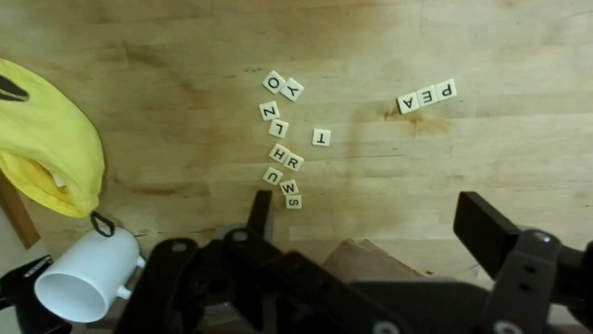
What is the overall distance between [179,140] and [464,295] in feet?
1.194

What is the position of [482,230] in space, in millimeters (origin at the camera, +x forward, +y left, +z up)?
(137, -74, -25)

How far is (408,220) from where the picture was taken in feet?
1.396

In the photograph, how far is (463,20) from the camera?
317mm

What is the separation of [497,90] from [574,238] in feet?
0.745

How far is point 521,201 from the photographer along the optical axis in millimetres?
401

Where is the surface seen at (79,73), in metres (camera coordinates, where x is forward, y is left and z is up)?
(0.371, 0.239, 0.103)

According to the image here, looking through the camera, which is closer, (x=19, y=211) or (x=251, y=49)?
(x=251, y=49)

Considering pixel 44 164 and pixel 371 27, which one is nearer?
pixel 371 27

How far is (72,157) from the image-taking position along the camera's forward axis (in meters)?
0.377

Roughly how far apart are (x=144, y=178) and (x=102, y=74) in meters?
0.130

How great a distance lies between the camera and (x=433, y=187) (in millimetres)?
401

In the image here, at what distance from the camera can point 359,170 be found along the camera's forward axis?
1.306ft

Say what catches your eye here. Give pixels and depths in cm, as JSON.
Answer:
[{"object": "yellow pouch", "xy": [56, 139], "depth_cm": 36.9}]

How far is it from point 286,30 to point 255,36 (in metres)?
0.032

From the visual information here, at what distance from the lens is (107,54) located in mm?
359

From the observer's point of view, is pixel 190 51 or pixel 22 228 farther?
pixel 22 228

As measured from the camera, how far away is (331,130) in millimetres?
377
